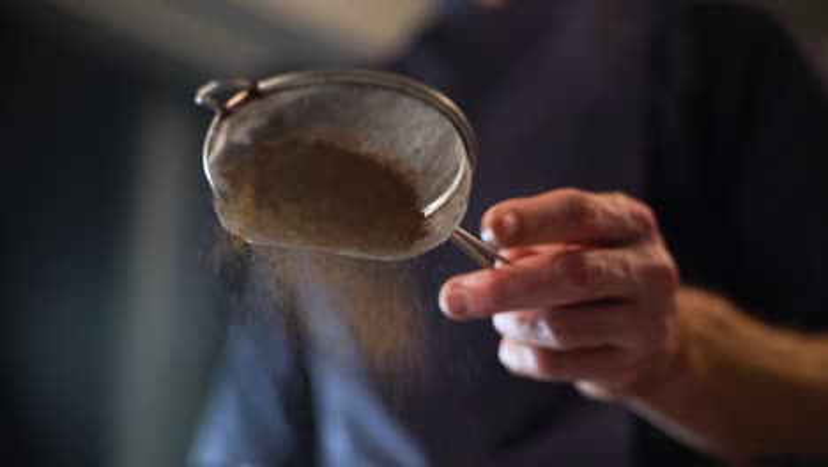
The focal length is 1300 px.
<question>the camera and the sieve at x=361, y=130 more than 10 inches apart?</question>
<answer>yes</answer>
<question>12 inches — is pixel x=259, y=117 closer than that to the camera?</question>
<answer>no</answer>
<question>Could you work out the distance between the sieve at x=361, y=130 and the metal frame of sieve at x=368, y=80? Answer in a sentence.</question>
<answer>The distance from the sieve at x=361, y=130 to the metal frame of sieve at x=368, y=80 is 0.8 inches.</answer>
<question>Camera-to-pixel x=459, y=298 range? Answer in a sentence.</question>
<answer>The depth of pixel x=459, y=298 is 20.0 inches.</answer>
<question>Tell me the distance from the viewpoint to the metal frame of sieve at x=368, y=80. Answer in a sentence.</question>
<answer>The z-distance from the camera to the metal frame of sieve at x=368, y=80 is 18.5 inches.</answer>
<question>Taking 48 inches as the threshold, is pixel x=462, y=149 beyond it from the camera?</question>
<answer>no</answer>
<question>Estimate depth: pixel x=398, y=186. Answer in a sentence.</question>
<answer>The depth of pixel x=398, y=186 is 19.0 inches.</answer>
<question>Compute the norm of the vector from pixel x=462, y=149 to pixel x=459, y=298. Answer in a sentence.</question>
<answer>The distance from pixel x=462, y=149 to pixel x=459, y=298 is 2.4 inches.</answer>
